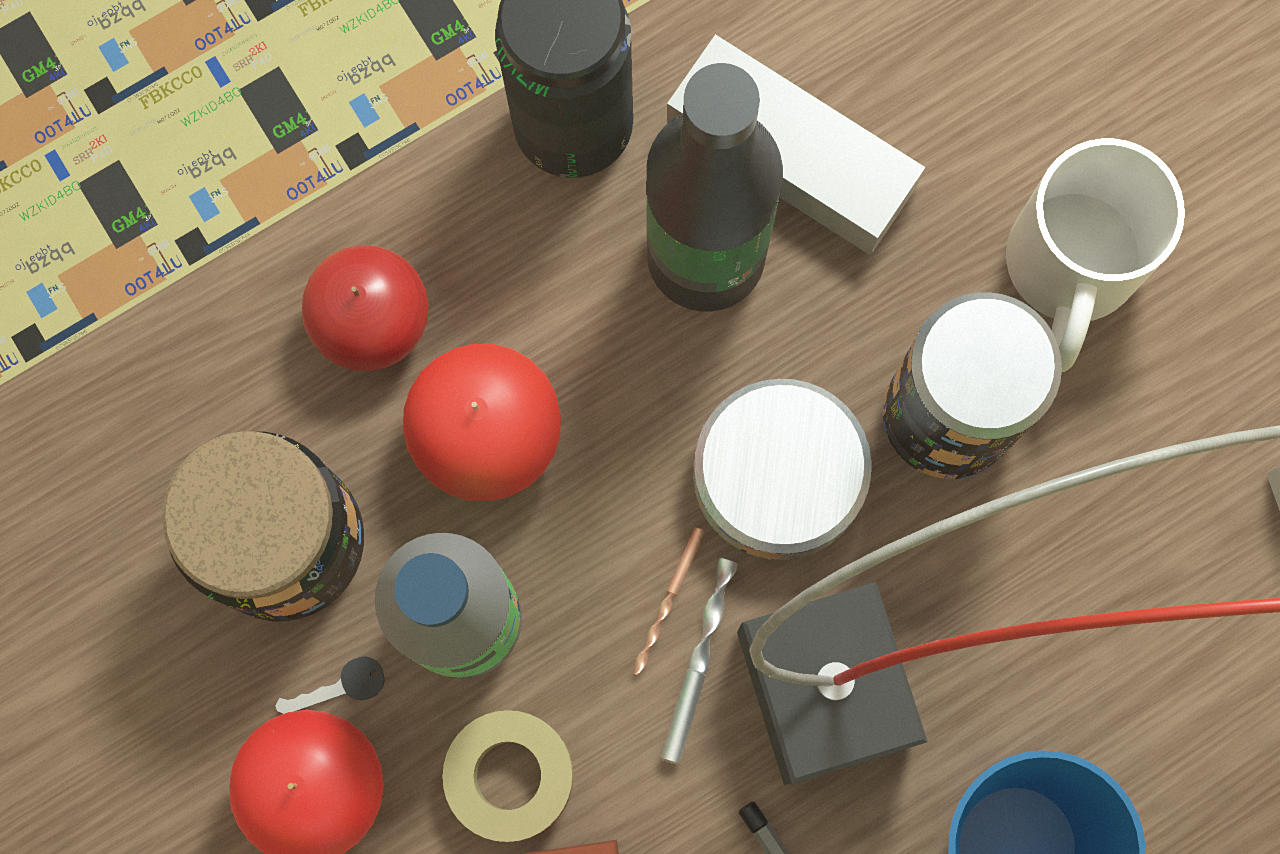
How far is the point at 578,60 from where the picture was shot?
0.895 metres

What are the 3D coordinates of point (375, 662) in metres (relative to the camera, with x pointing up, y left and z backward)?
(-0.114, 0.128, -0.988)

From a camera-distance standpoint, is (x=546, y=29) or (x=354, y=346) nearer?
(x=546, y=29)

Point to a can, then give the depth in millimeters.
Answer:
(971,385), 890 millimeters

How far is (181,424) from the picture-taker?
3.323 feet

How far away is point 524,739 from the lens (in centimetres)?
96.5

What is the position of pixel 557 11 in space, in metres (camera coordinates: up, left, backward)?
(0.183, 0.036, -0.899)

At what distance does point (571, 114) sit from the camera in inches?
36.76

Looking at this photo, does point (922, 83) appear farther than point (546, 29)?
Yes

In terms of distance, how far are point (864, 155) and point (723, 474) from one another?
174 mm

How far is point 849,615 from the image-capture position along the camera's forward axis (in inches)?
36.71

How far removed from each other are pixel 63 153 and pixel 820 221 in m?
1.178

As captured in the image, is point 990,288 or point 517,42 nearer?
point 517,42

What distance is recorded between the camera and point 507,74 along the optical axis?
91.9 cm

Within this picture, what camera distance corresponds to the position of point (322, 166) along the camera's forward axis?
1988 mm

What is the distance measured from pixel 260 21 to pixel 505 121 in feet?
3.449

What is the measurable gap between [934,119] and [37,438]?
479mm

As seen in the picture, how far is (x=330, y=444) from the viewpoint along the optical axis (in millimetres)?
1011
